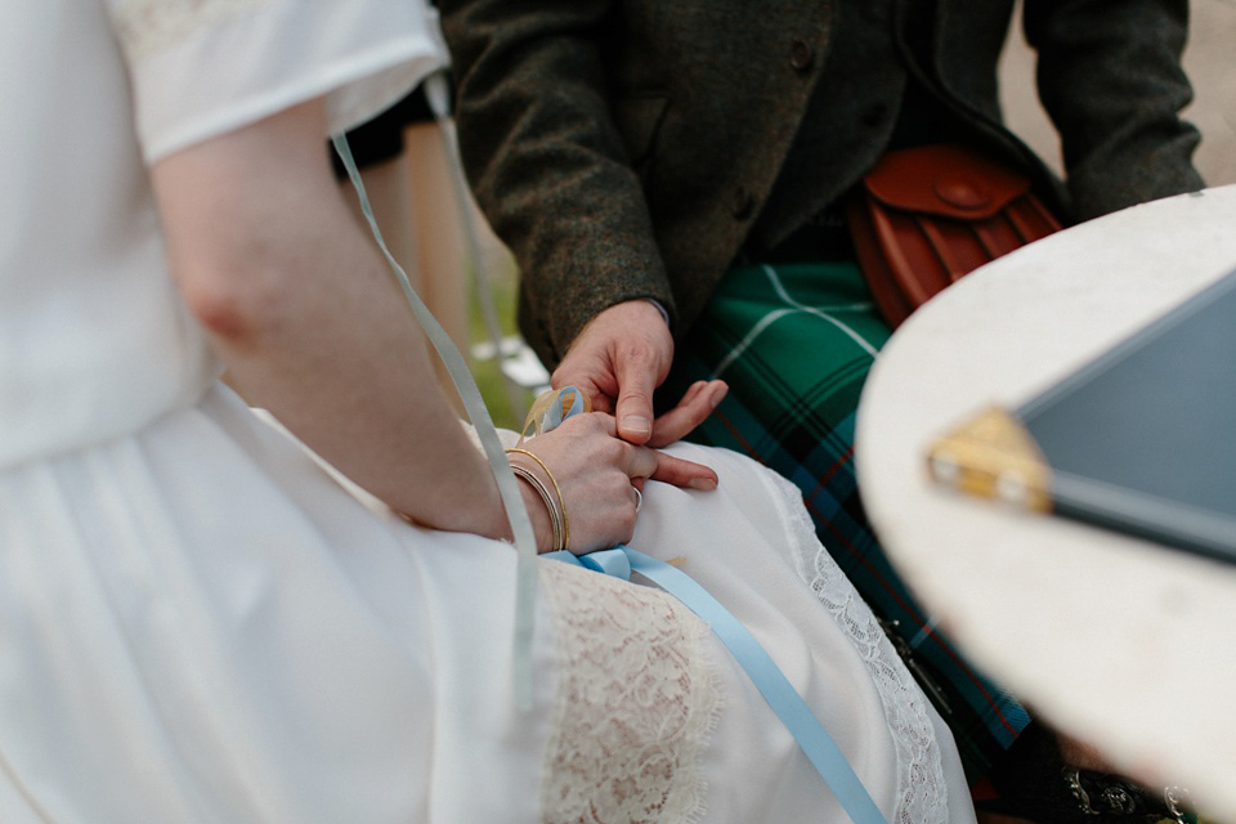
**Say which is more distant from the camera: the green tartan kilt @ (813,446) or the stacked gold bracelet @ (545,496).**
The more distant is the green tartan kilt.

**Please report the distance between the lens and the gold bangle @ (555,489).**
Roughly 79 centimeters from the viewpoint.

**What size is the gold bangle @ (555,489) along its longest edge?**
Roughly 6 centimeters.

**i need the depth for the pale blue ribbon @ (487,440)**
Roughly 68 centimeters from the viewpoint.

